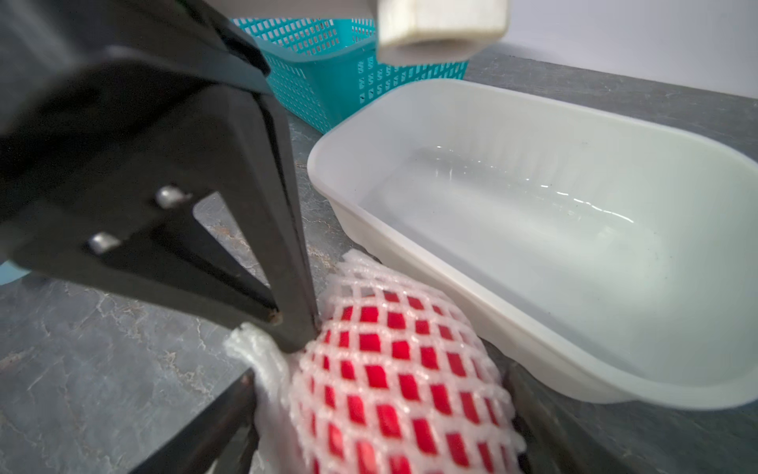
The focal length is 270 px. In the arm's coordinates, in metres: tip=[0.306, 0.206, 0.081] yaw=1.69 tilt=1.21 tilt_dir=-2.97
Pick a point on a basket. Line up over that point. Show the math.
Basket: pixel (327, 78)
Spot straight below the gripper: (382, 382)
Error right in the image ≈ -0.042 m
Error up in the image ≈ 0.204 m
Image right, in the arm's axes = (cos(yaw), sin(yaw)) = (cos(1.69), sin(1.69)) = (-0.119, 0.993)
Image up, in the arm's axes = (-sin(yaw), cos(yaw)) = (-0.993, -0.119)
Move = error right × image right + error up × image up = -0.042 × (-0.119, 0.993) + 0.204 × (-0.993, -0.119) = (-0.198, -0.066) m
Goal = tip + move = (0.306, 0.206) + (-0.198, -0.066) = (0.108, 0.140) m
Distance to move = √((-0.198)² + (-0.066)²) = 0.209 m
Already lined up (within 0.02 m)? 0.209 ≥ 0.02, so no
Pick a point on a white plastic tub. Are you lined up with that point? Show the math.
White plastic tub: pixel (577, 219)
Spot straight below the gripper: (382, 382)
Error right in the image ≈ 0.138 m
Error up in the image ≈ 0.113 m
Image right, in the arm's axes = (cos(yaw), sin(yaw)) = (cos(1.69), sin(1.69)) = (-0.119, 0.993)
Image up, in the arm's axes = (-sin(yaw), cos(yaw)) = (-0.993, -0.119)
Move = error right × image right + error up × image up = 0.138 × (-0.119, 0.993) + 0.113 × (-0.993, -0.119) = (-0.129, 0.124) m
Goal = tip + move = (0.306, 0.206) + (-0.129, 0.124) = (0.177, 0.330) m
Distance to move = √((-0.129)² + 0.124²) = 0.179 m
Lined up (within 0.02 m)? 0.179 ≥ 0.02, so no
